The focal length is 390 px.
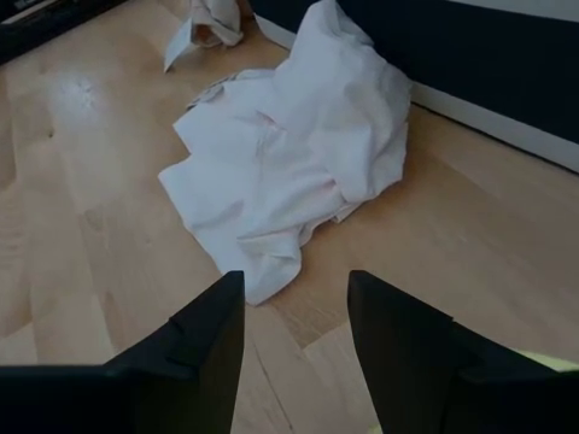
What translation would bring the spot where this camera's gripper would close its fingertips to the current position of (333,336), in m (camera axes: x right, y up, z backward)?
(0.018, -0.037, -0.077)

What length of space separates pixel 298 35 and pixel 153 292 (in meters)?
0.17

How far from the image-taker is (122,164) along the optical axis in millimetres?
303

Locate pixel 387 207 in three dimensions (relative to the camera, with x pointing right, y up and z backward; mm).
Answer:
(55, 5, -227)

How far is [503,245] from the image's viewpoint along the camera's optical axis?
19.9 cm

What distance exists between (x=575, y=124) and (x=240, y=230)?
0.17m

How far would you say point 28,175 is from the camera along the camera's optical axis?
0.32 meters

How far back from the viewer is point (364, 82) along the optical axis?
8.07 inches

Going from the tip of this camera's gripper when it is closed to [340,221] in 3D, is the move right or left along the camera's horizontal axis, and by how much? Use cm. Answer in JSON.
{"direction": "right", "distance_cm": 2.7}

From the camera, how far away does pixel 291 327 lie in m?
0.19

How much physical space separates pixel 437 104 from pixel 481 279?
11.5cm

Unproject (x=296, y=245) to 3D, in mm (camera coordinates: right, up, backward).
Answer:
(3, -15, -211)

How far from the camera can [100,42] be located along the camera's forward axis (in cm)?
46.0

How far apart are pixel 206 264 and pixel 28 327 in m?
0.12

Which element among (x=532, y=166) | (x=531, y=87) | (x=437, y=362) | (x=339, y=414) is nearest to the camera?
(x=437, y=362)

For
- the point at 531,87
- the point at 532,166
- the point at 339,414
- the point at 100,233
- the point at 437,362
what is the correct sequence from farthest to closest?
the point at 100,233, the point at 532,166, the point at 531,87, the point at 339,414, the point at 437,362

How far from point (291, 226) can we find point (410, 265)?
63mm

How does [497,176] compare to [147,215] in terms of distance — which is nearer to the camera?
[497,176]

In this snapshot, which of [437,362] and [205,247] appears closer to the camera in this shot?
[437,362]

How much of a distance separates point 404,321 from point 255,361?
12.7 cm

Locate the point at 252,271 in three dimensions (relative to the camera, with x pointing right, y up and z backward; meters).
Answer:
(-0.020, -0.029, -0.208)

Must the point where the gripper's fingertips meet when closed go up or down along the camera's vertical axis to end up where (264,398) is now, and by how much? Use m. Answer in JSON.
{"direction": "down", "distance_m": 0.063}

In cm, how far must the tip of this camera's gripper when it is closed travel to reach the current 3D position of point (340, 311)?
9.2

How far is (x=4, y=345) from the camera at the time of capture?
0.22 m

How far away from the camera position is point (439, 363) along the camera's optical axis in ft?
0.21

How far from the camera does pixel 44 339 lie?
21.6 cm

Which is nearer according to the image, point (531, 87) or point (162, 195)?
point (531, 87)
